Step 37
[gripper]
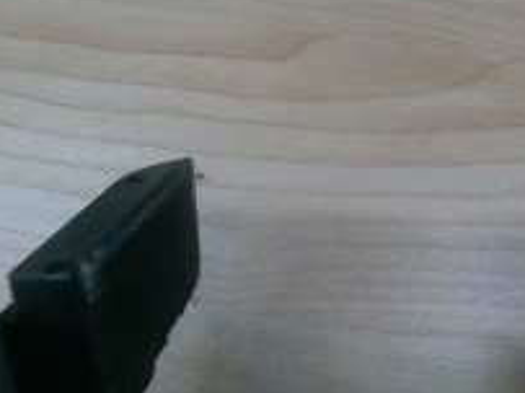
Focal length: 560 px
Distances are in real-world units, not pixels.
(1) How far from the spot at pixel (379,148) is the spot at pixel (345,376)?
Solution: 2.3 in
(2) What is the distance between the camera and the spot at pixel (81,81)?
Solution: 6.2 in
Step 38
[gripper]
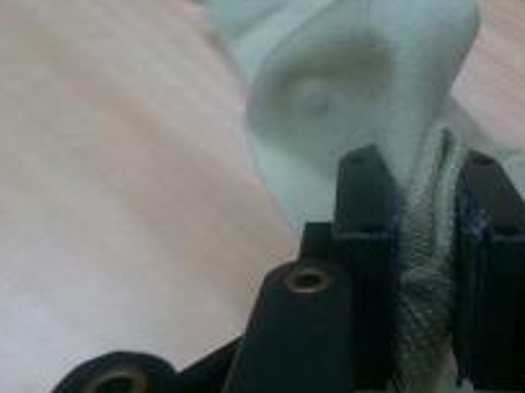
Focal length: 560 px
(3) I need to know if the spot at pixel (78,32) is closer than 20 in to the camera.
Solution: Yes
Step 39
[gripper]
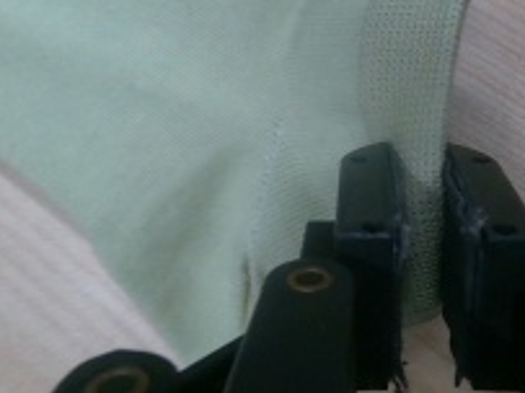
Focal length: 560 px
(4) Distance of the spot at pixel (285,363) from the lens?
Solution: 2.3 in
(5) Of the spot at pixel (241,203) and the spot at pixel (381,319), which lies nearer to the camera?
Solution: The spot at pixel (381,319)
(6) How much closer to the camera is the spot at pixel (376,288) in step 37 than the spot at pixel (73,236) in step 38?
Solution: 2.8 in
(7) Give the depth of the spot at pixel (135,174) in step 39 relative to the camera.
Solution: 4.5 in
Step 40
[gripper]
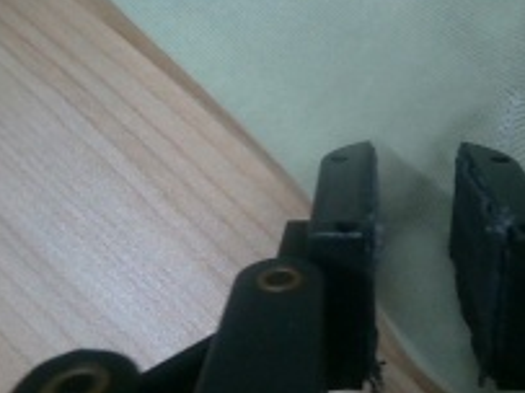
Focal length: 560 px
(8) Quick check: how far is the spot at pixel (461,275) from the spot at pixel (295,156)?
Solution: 1.4 in
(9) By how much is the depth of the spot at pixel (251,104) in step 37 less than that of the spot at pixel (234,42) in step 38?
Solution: 2.3 in
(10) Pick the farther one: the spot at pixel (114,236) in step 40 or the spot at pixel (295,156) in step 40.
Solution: The spot at pixel (114,236) in step 40
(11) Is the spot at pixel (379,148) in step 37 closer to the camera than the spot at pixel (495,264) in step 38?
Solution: No
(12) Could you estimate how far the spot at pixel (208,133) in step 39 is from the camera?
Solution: 4.4 in
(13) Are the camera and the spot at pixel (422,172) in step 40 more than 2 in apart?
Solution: Yes
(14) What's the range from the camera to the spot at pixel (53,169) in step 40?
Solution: 5.4 in
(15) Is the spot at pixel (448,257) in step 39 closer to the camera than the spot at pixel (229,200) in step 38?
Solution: Yes
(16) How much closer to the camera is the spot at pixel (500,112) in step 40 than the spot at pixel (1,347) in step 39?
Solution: 2.0 in
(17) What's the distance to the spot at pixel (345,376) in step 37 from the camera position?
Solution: 4.4 in
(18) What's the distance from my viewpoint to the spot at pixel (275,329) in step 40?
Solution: 2.4 in
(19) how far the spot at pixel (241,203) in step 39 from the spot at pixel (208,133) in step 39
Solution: 0.6 in
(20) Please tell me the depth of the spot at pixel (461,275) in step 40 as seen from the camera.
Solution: 3.4 in
